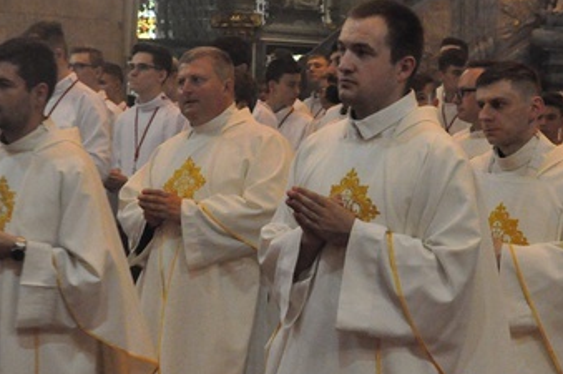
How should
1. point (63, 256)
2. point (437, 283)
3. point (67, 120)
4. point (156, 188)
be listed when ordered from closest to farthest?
point (437, 283), point (63, 256), point (156, 188), point (67, 120)

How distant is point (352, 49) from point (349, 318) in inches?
31.1

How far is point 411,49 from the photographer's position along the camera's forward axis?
12.5 ft

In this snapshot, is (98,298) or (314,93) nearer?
(98,298)

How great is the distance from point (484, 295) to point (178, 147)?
7.31 feet

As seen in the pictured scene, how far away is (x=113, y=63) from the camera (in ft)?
30.2

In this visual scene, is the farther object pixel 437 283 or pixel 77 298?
pixel 77 298

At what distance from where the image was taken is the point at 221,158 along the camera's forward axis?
217 inches

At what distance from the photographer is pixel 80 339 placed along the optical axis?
15.0 ft

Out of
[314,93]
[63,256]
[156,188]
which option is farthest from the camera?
[314,93]

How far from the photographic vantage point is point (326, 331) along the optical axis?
3.80 meters

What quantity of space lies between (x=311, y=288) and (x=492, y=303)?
0.54 metres

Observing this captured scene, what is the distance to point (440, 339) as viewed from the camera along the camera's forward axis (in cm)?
371

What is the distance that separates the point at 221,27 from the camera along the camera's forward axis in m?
13.6

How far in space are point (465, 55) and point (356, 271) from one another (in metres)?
5.00

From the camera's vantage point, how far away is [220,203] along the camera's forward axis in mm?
5356

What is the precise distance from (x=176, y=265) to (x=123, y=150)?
2.36 metres

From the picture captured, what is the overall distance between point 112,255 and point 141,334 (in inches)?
13.0

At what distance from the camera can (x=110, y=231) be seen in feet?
15.0

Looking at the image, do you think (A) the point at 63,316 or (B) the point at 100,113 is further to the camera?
(B) the point at 100,113

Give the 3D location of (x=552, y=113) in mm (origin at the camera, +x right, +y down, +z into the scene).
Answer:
(1466, -394, 6908)

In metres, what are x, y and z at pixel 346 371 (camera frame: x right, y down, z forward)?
(0.19, 0.53, 3.76)

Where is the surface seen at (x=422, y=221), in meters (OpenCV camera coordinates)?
(0.42, 0.10, 3.79)
